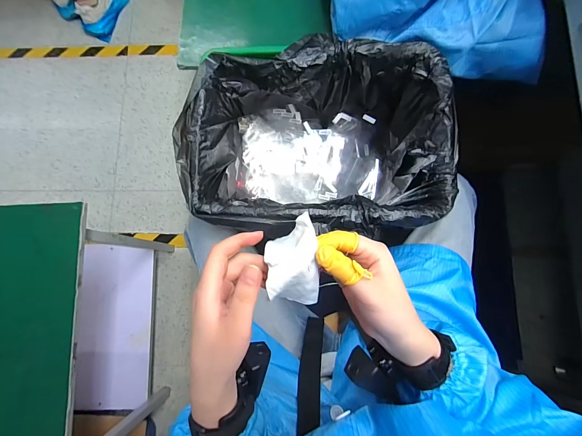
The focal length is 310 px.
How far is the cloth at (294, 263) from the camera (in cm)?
27.7
